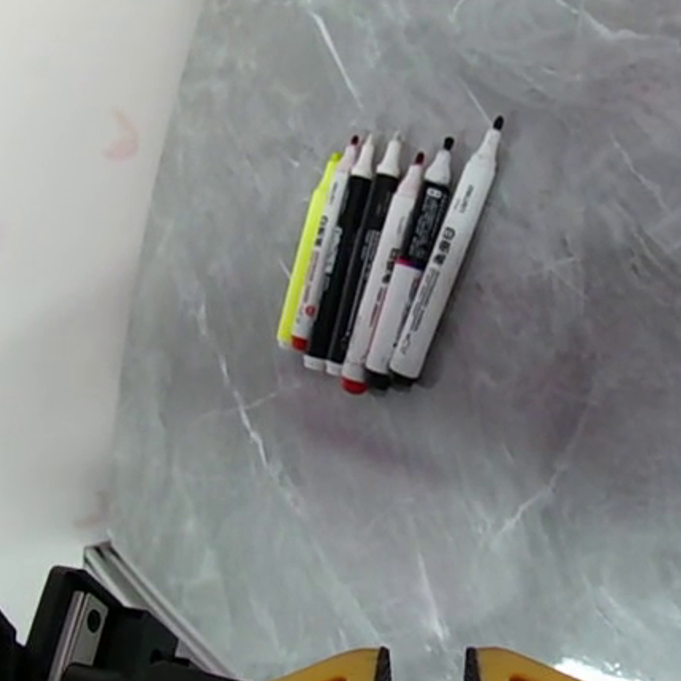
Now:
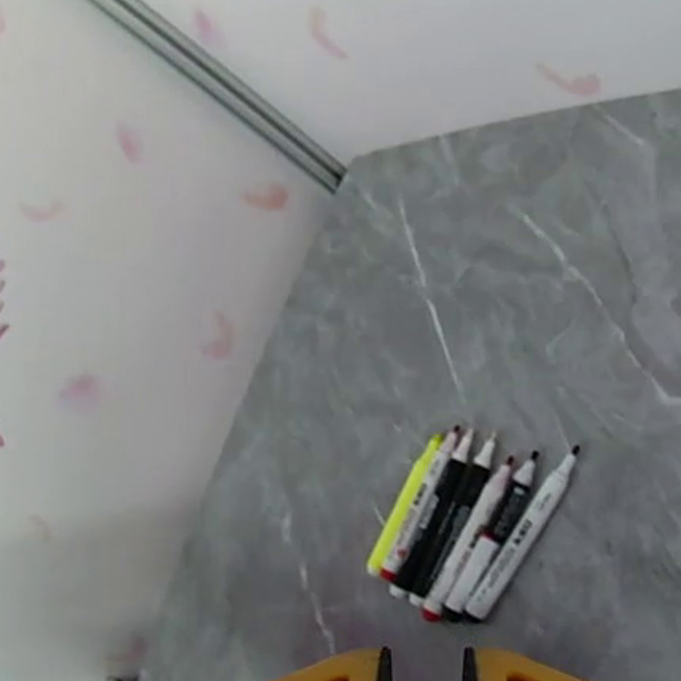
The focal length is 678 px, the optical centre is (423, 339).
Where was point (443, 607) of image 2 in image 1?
[364, 369]
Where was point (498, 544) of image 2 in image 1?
[419, 270]
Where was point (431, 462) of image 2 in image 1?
[330, 187]
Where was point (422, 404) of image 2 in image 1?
[318, 127]
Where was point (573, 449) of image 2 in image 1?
[495, 122]
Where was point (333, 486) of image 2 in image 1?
[240, 253]
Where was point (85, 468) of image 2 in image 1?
[2, 319]
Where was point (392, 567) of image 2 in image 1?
[302, 332]
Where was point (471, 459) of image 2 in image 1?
[374, 169]
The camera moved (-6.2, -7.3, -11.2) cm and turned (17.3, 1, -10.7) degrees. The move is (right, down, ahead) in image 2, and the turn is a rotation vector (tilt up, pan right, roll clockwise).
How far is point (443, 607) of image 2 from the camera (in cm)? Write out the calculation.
Same point in image 1: (364, 369)
Lens distortion: too large to triangulate
Depth ~ 44.2 cm
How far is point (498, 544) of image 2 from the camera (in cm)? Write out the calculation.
Same point in image 1: (419, 270)
Lens distortion: too large to triangulate
Depth ~ 44.3 cm
